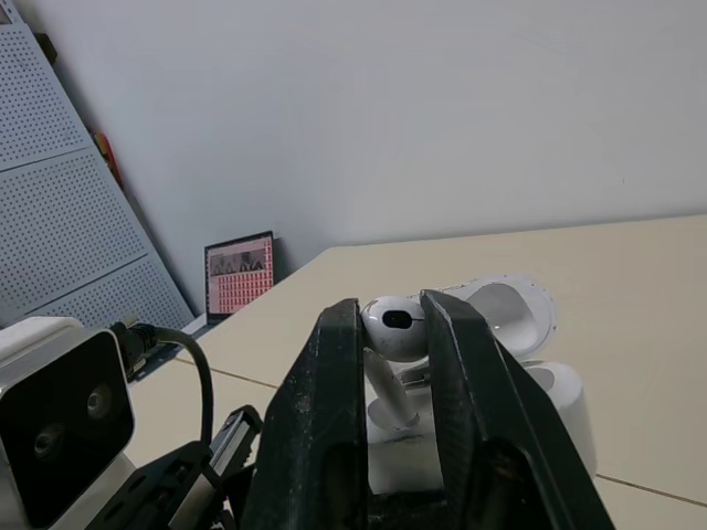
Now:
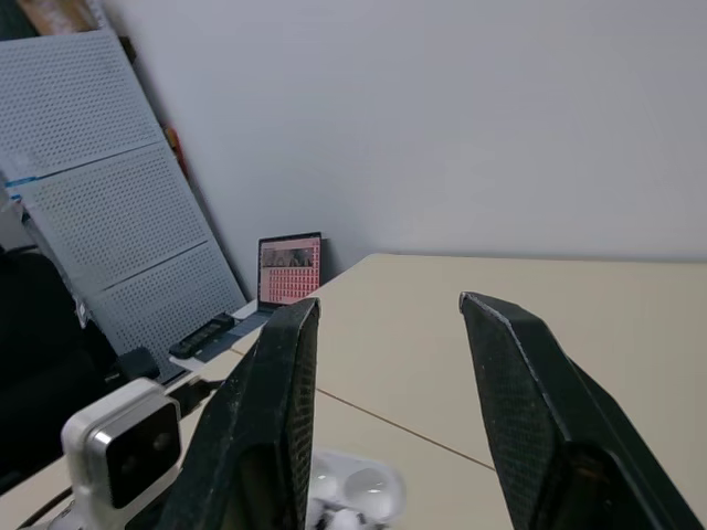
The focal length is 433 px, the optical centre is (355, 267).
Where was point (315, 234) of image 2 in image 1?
[266, 234]
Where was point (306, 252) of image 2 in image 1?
[257, 254]
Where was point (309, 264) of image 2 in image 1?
[261, 267]
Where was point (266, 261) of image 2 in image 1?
[214, 269]
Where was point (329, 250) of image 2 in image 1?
[283, 249]
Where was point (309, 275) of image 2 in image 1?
[262, 278]
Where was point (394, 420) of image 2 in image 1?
hidden
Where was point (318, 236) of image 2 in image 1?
[270, 236]
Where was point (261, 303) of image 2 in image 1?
[210, 315]
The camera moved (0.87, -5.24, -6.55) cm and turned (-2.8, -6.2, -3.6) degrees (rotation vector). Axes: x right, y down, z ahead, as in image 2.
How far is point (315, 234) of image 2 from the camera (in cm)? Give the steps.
Match in image 1: (266, 234)
Lens distortion: small
With the camera's turn undone = (266, 234) rotated by (2.8, 6.2, 3.6) degrees = (316, 209)
Parallax in y = 209 - 234 = -25 px
Pixels from centre = 209 - 267 = -58 px
Depth = (focal length × move down - pixels from centre × move ahead) / parallax = (433 × (-5.24) - (-58) × (-6.55)) / (-25) = (-2268.92 - 379.9) / (-25) = -2648.82 / (-25) = 106.0 cm
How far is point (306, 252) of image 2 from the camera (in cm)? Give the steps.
Match in image 1: (257, 254)
Lens distortion: small
With the camera's turn undone = (257, 254) rotated by (2.8, 6.2, 3.6) degrees = (307, 229)
Parallax in y = 229 - 252 = -23 px
Pixels from centre = 229 - 267 = -38 px
Depth = (focal length × move down - pixels from centre × move ahead) / parallax = (433 × (-5.24) - (-38) × (-6.55)) / (-23) = (-2268.92 - 248.9) / (-23) = -2517.82 / (-23) = 109.5 cm
